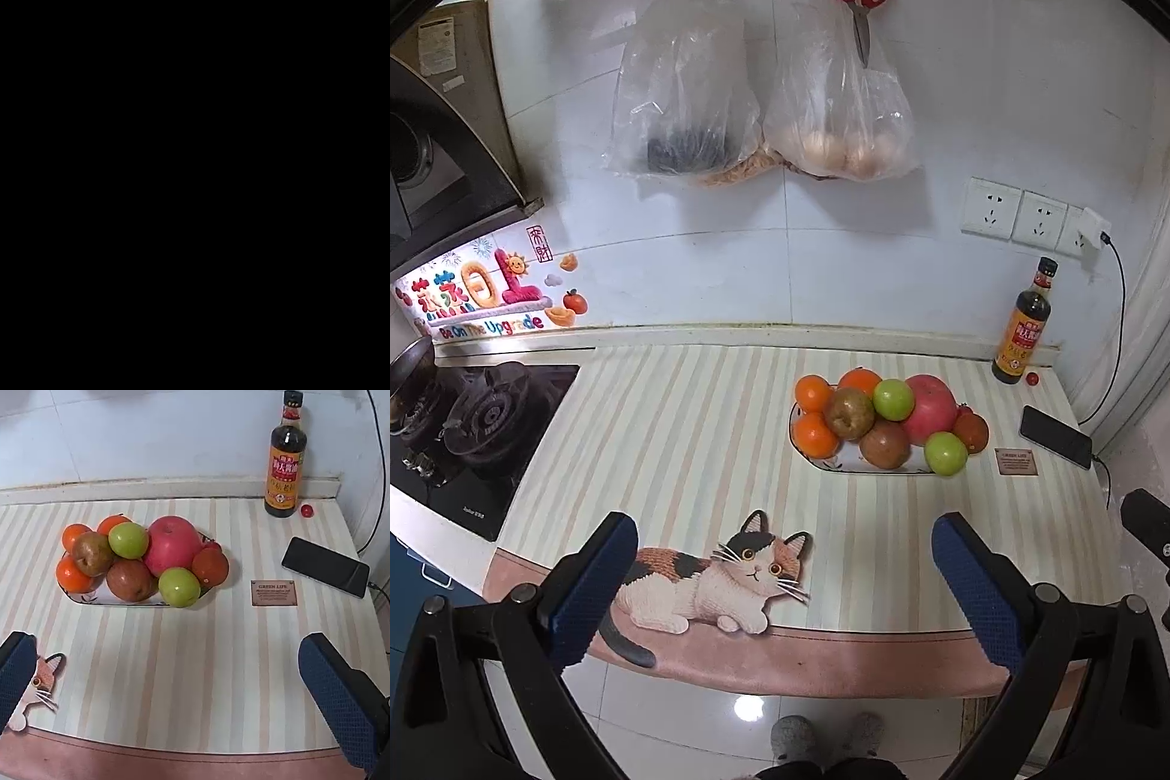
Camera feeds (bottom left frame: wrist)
- Tell me how far into the scene the soy sauce bottle at (286, 461) sits, measured from the camera. (in millimetres) Return JSON.
- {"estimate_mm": 497}
- How far from the phone at (325, 574) is the point at (137, 585) in millimetres? Return JSON.
- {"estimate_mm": 308}
- Taking 50 mm as the threshold, is the point at (18, 684) beyond it from the camera? Return JSON.
- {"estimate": true}
- Between the small card at (274, 594) and the plate at (93, 600), how far is it in millimetres? Return JSON.
- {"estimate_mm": 287}
- Distance of the point at (261, 538) relative to the soy sauce bottle at (286, 461) in millimetres? Return JSON.
- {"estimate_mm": 147}
